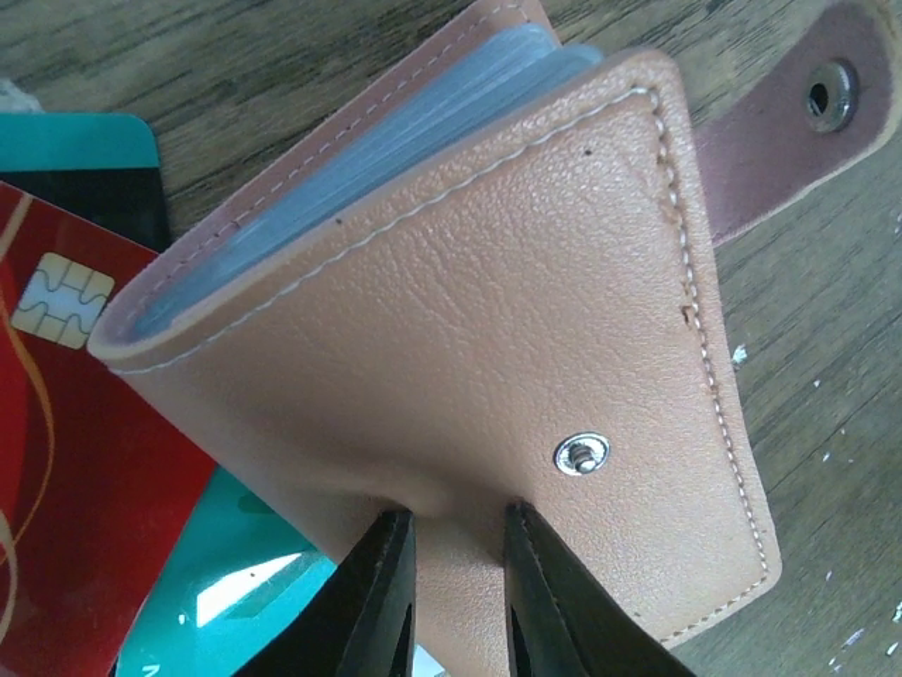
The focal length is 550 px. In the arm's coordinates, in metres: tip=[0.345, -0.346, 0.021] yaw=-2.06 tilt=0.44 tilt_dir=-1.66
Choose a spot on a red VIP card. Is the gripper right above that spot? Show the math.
Red VIP card: pixel (102, 483)
Going straight down, the gripper lands at: (460, 544)
Gap right in the picture ≈ -0.052 m
Gap up in the picture ≈ 0.020 m
Picture right, in the arm's axes = (cos(yaw), sin(yaw)) = (cos(-2.06), sin(-2.06)) = (-0.470, -0.883)
Picture up, in the arm's axes = (-sin(yaw), cos(yaw)) = (0.883, -0.470)
Move = gap right · picture right + gap up · picture up = -0.052 · (-0.470, -0.883) + 0.020 · (0.883, -0.470) = (0.042, 0.037) m
Target = tip + move = (0.345, -0.346) + (0.042, 0.037) = (0.387, -0.309) m
Length of the move = √(0.042² + 0.037²) = 0.056 m
Lined up (within 0.02 m)? 0.056 ≥ 0.02, so no
